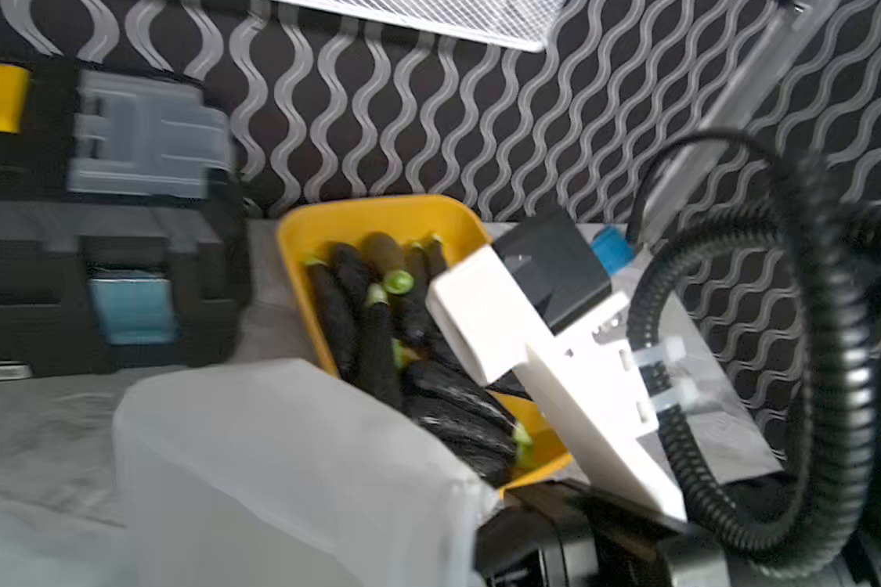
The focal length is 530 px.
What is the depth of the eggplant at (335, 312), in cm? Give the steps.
Actual span ~ 12.5 cm
Opposite edges: (315, 259), (355, 365)
Span in pixels = sqrt((355 - 315)**2 + (365 - 259)**2) = 113 px
Depth = focal length * actual span / span in pixels = 530 * 12.5 / 113 = 58.6 cm
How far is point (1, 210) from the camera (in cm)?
32.0
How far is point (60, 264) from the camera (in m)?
0.346
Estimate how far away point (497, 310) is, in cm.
14.8
